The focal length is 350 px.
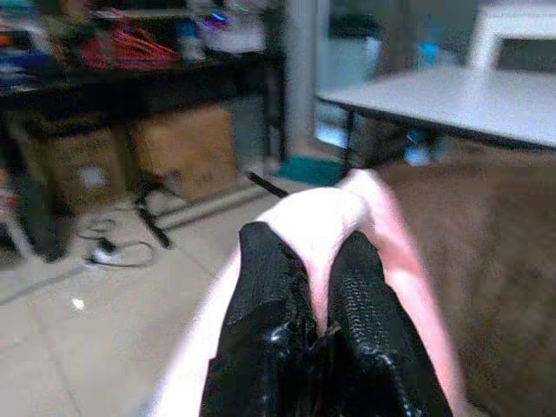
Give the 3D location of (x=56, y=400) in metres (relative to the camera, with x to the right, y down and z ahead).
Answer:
(-0.580, 0.505, 0.919)

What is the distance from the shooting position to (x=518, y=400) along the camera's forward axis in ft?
1.530

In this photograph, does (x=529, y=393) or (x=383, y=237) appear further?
(x=529, y=393)

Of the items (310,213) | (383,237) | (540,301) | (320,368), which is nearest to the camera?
(320,368)

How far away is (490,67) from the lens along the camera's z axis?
110.5cm

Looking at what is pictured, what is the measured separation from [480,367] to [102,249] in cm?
128.8

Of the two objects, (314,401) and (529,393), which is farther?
(529,393)

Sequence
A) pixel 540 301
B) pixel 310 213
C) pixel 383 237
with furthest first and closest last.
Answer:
pixel 540 301 > pixel 383 237 > pixel 310 213

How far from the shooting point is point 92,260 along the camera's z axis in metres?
1.336

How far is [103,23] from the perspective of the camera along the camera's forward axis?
1.183m

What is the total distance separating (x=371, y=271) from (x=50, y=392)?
3.853ft

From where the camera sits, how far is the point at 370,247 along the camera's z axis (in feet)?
0.258

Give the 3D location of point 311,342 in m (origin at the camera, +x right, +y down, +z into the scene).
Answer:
(0.006, 0.024, 0.061)

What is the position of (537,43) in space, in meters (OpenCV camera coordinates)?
(0.746, -0.473, 1.020)

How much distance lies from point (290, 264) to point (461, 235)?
0.482 meters

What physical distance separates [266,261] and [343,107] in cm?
79.0

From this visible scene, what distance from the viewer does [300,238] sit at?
0.078 meters

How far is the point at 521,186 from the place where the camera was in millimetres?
467

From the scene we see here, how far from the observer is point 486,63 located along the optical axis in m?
1.117

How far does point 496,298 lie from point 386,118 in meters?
0.424

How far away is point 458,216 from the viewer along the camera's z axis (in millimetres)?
487

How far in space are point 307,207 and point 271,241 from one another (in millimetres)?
17

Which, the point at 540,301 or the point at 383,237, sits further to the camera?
the point at 540,301
